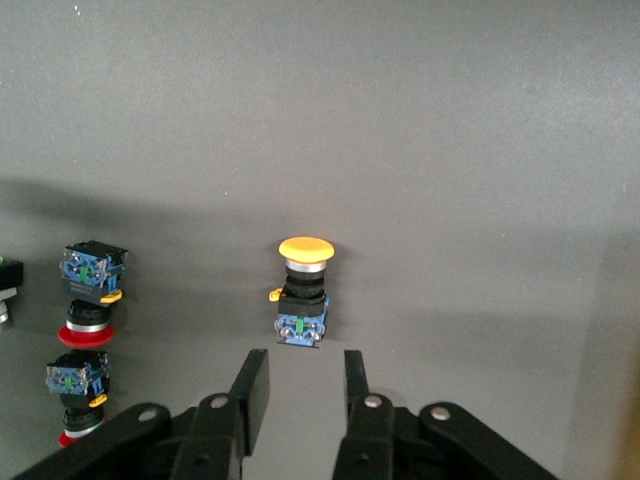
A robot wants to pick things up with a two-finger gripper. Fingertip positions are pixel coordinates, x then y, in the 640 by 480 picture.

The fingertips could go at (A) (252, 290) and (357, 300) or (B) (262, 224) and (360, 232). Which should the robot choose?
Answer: A

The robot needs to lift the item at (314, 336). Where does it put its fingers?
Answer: [[270, 285], [341, 295]]

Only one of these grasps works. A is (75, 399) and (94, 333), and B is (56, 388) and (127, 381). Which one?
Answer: B

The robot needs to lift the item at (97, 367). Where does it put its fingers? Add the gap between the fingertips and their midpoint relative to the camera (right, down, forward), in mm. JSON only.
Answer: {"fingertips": [[50, 357], [120, 399]], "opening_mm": 71, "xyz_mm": [-208, 120, 337]}

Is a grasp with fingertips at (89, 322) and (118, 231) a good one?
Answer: No

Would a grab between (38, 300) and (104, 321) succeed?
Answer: No

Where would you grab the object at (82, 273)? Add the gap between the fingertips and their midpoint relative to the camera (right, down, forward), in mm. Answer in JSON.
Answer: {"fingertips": [[53, 267], [153, 290]], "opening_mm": 87, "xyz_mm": [-178, 30, 311]}

